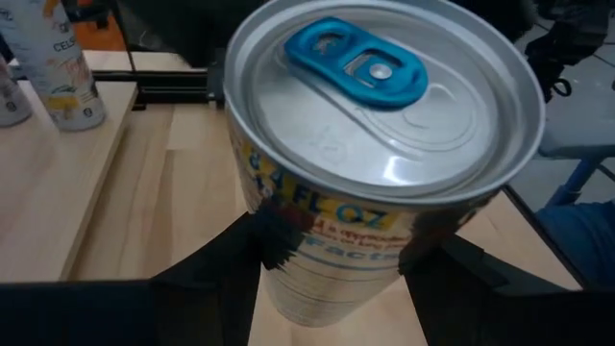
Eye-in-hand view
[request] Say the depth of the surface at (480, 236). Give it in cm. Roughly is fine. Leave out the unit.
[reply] 39
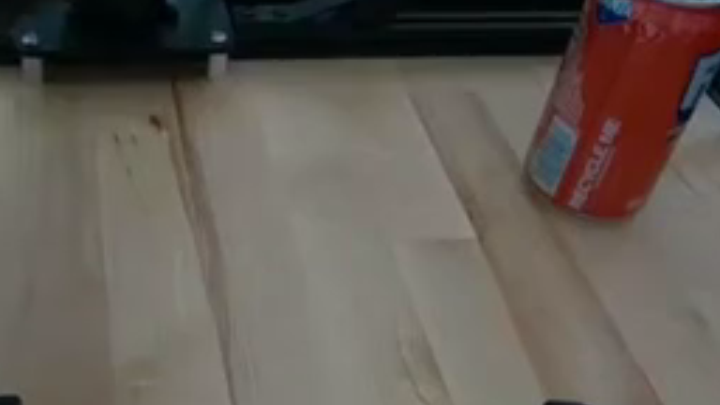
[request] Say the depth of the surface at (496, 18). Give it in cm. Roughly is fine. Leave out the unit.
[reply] 61
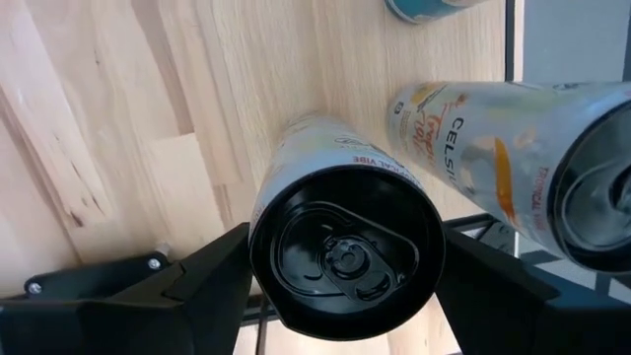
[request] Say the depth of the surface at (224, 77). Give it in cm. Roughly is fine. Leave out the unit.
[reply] 26
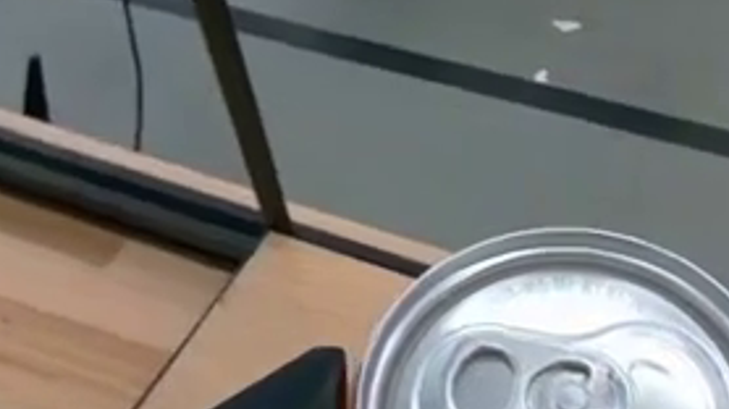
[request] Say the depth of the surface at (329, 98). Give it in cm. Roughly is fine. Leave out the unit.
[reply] 168
